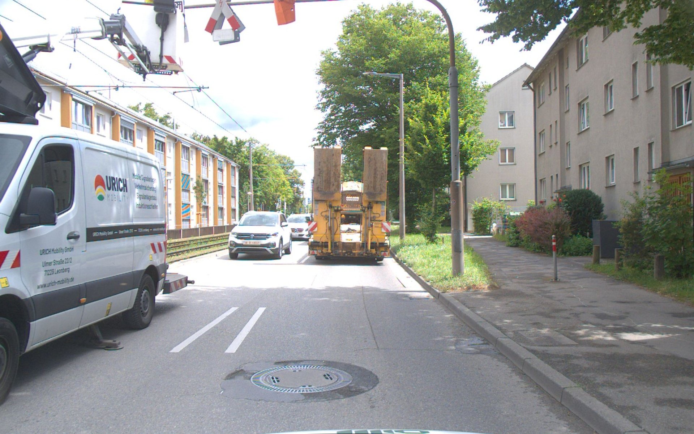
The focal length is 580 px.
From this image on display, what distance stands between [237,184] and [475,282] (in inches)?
2792

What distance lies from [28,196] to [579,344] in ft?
18.6

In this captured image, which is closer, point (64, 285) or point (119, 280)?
point (64, 285)

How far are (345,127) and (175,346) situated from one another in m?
36.8

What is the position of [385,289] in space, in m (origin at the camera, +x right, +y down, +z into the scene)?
(0.69, 1.51, 12.19)

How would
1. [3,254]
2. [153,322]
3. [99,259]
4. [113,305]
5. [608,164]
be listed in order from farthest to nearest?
[608,164] > [153,322] > [113,305] > [99,259] > [3,254]

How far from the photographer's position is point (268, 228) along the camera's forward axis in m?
19.8

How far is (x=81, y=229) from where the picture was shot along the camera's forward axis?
226 inches

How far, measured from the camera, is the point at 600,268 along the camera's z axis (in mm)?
13550

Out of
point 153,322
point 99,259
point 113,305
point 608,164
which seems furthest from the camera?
point 608,164

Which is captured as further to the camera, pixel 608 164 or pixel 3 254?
pixel 608 164

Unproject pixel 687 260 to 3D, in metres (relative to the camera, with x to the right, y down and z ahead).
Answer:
(6.28, 0.84, 10.94)

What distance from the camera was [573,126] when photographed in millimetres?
26620

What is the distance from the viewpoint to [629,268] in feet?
39.5

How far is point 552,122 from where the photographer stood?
30.7m

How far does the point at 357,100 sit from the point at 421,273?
26.8 m

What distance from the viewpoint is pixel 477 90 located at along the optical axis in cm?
3882

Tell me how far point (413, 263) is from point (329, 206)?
10.3 feet

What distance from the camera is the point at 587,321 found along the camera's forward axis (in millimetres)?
7741

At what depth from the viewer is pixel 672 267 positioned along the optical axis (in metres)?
11.1

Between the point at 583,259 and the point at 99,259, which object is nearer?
the point at 99,259

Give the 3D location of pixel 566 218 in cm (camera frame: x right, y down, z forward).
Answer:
(768, 18, 2095)

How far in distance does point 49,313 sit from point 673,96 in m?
17.0
